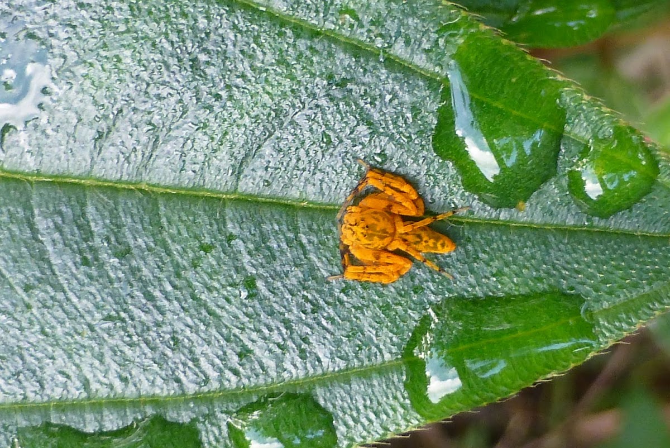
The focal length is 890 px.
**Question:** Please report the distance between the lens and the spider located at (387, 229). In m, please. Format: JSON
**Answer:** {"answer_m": 0.060}

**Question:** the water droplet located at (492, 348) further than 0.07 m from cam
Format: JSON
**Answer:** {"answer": false}

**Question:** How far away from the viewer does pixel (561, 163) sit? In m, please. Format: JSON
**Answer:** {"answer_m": 0.055}

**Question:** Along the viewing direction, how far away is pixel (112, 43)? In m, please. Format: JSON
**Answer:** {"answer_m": 0.054}

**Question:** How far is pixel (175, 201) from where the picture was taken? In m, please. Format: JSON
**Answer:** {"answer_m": 0.056}

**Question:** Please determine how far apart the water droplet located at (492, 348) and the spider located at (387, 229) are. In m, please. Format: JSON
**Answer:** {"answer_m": 0.011}

